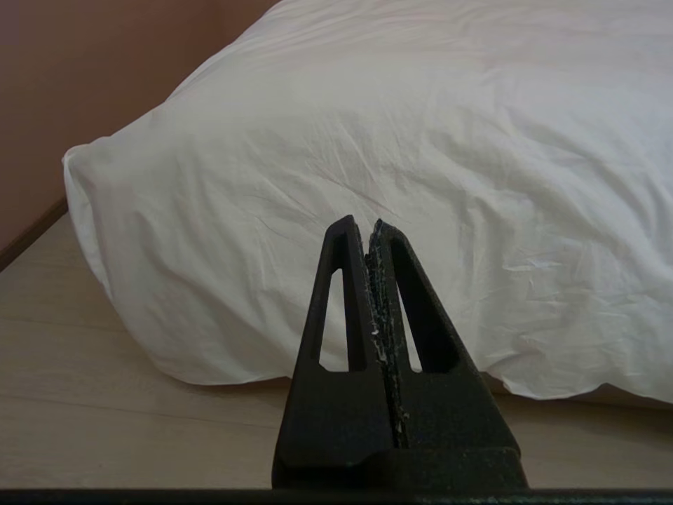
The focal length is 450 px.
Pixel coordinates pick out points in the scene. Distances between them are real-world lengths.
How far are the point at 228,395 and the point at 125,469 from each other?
0.213 meters

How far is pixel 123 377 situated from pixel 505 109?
0.858 meters

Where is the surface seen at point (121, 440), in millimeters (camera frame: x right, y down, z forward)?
(-394, 343, 818)

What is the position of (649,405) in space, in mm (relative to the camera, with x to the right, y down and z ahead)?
(607, 296, 877)

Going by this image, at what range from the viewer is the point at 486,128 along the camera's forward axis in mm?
558

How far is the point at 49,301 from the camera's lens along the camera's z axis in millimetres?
1088

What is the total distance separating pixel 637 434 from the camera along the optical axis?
0.845 metres

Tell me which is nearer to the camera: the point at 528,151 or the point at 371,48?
the point at 528,151

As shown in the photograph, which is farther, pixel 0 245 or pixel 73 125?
pixel 73 125

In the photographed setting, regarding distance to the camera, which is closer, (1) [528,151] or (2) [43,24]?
(1) [528,151]

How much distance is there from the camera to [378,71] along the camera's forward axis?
0.622 meters

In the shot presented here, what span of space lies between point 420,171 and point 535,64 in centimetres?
24.9

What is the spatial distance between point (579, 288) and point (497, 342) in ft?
0.448

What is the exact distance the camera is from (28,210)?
1.262m

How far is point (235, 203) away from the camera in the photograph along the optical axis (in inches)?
24.41

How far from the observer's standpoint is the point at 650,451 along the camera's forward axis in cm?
82.3

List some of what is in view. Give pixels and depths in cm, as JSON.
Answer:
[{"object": "duvet", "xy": [445, 174], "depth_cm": 56.6}]

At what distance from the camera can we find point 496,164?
0.555 metres
